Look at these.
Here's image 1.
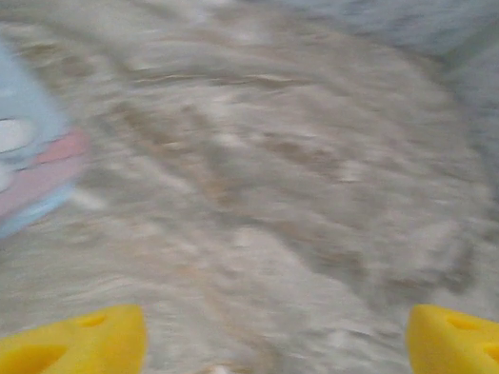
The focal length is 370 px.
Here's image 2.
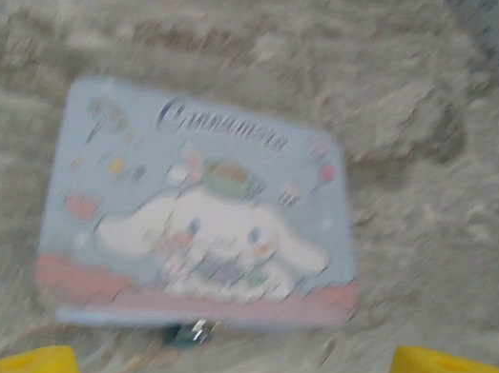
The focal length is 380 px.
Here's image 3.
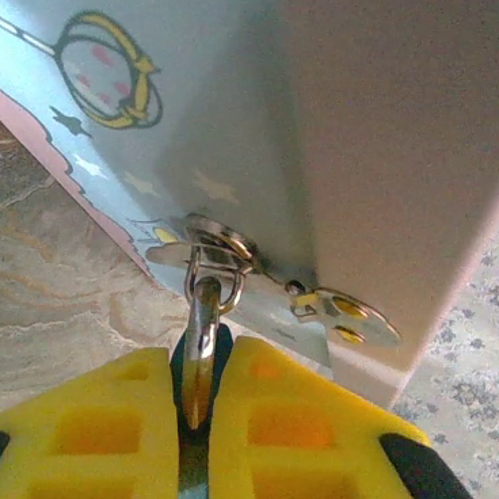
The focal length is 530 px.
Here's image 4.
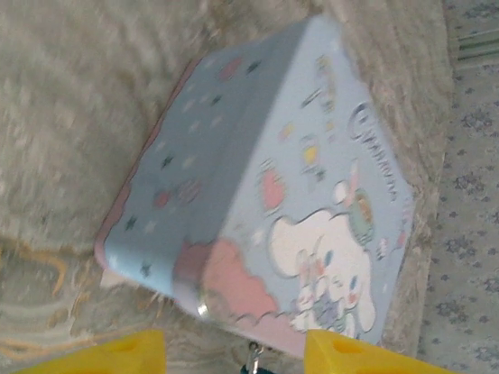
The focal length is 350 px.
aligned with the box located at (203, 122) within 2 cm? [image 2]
No.
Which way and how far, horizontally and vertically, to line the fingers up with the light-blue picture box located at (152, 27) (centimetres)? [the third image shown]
Left by 0.4 cm, up by 6.2 cm.
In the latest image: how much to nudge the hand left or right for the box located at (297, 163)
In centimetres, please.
Right by 2.5 cm.
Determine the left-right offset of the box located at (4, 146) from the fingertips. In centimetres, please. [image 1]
Left by 14.7 cm.
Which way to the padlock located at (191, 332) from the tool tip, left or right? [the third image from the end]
Left.
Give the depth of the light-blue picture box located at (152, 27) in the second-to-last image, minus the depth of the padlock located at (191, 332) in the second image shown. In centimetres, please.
-19.2 cm.
